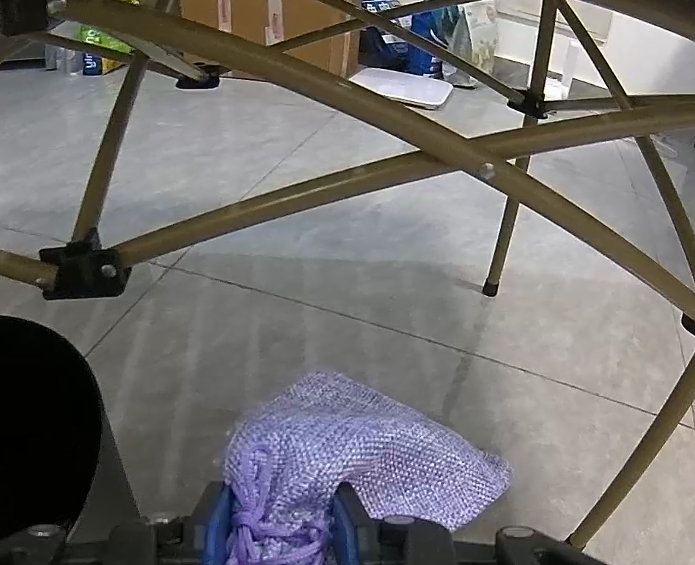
Which object, point [556, 73] or point [197, 0], has more distance to the camera?
Point [556, 73].

I'm trying to figure out if point [480, 470] or point [134, 124] is closer to the camera. Which?
Point [480, 470].

Farther one, point [281, 497] or point [196, 197]?
Point [196, 197].

Say how far point [62, 107] is from point [196, 197].
Approximately 81 cm.

Give me the depth of point [62, 107].
Approximately 141 cm.

